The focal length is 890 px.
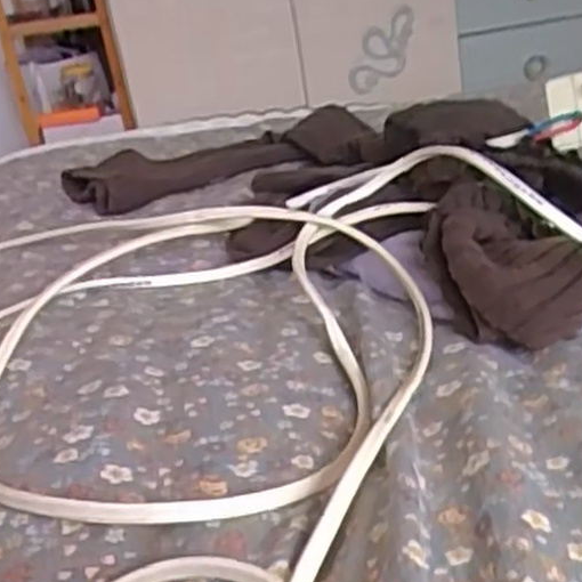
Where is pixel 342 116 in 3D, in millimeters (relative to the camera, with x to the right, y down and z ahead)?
(51, -168, 867)

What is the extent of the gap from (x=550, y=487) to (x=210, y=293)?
29.1cm

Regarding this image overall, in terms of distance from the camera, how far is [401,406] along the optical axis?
15.69 inches

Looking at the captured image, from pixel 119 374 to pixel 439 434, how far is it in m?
0.168

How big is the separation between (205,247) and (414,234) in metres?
0.159

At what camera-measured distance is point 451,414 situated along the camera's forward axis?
1.301 ft

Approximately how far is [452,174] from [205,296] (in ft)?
0.572

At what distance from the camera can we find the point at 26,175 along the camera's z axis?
0.907 metres

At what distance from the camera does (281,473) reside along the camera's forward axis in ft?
1.221

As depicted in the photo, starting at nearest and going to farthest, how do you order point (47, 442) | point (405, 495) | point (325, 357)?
point (405, 495), point (47, 442), point (325, 357)

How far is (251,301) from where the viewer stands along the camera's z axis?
555 millimetres

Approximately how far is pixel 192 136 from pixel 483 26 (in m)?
1.556

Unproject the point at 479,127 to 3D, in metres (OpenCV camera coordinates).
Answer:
(0.131, -0.114, 0.614)

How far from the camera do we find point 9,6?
99.30 inches

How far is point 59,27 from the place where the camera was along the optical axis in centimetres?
258.6

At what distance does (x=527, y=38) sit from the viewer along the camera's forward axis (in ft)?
7.833

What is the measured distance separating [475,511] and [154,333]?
243 millimetres

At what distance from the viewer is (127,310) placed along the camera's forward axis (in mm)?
545

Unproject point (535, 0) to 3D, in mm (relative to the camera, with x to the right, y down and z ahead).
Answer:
(659, -782, 2371)

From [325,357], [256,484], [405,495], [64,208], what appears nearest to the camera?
[405,495]

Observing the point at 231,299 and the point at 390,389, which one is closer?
the point at 390,389

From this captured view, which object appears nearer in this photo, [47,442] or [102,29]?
[47,442]

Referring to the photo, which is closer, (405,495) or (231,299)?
(405,495)
